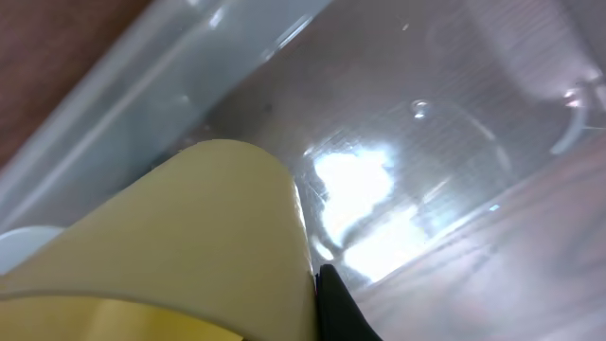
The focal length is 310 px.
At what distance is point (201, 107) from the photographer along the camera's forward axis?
180mm

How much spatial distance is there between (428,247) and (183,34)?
0.650 feet

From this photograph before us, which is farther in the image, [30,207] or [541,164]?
[30,207]

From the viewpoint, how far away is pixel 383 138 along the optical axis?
182 mm

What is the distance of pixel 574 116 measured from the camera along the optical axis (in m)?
0.175

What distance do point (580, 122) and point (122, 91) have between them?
0.877 feet

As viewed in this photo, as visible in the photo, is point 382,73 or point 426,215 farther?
point 426,215

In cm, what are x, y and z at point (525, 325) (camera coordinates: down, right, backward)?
(11.2, 16.0, -22.1)

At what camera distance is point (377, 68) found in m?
0.170

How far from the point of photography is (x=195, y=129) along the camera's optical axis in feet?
0.604

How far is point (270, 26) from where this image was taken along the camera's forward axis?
6.52 inches

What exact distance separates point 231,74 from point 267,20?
0.035 metres

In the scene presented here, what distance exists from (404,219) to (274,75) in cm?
12.0

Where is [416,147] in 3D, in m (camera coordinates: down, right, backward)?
(-0.014, 0.066, -0.183)

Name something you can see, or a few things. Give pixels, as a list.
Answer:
- yellow bowl (189, 236)

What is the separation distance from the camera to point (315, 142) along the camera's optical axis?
0.184 m

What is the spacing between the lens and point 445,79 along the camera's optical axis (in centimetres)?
17.1

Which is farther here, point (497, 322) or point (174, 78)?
point (497, 322)
